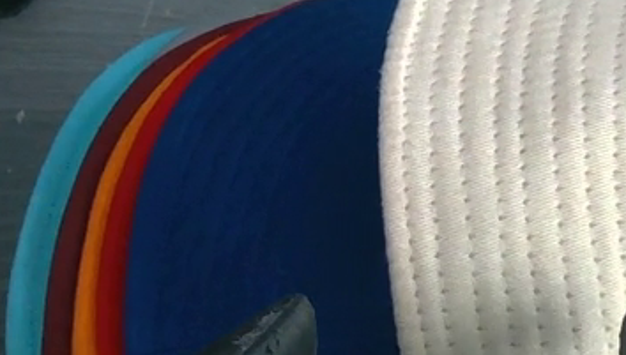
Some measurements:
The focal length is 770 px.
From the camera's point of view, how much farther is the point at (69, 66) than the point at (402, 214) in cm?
25.6 cm.
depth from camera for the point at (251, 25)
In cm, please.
26.1 cm.
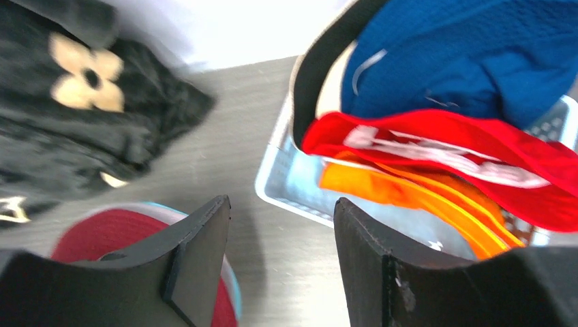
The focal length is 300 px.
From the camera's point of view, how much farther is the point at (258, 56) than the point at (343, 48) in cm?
14.2 cm.
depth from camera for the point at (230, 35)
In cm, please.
44.9 cm.
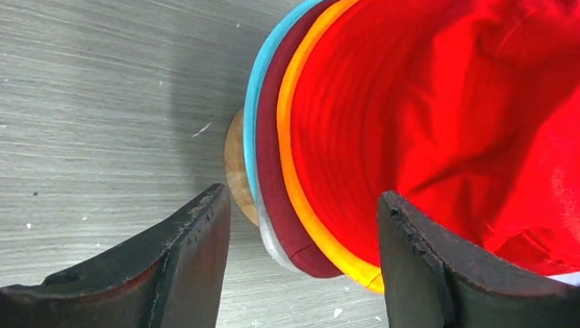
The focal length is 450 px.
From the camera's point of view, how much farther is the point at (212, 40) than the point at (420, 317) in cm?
35.4 cm.
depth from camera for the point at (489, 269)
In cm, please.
7.8 cm.
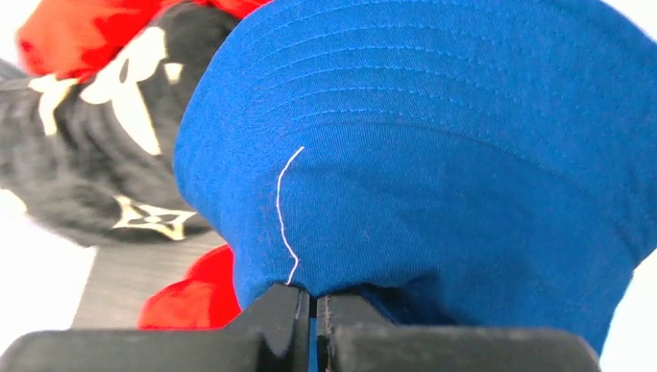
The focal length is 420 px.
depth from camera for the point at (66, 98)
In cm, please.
53.8 cm.
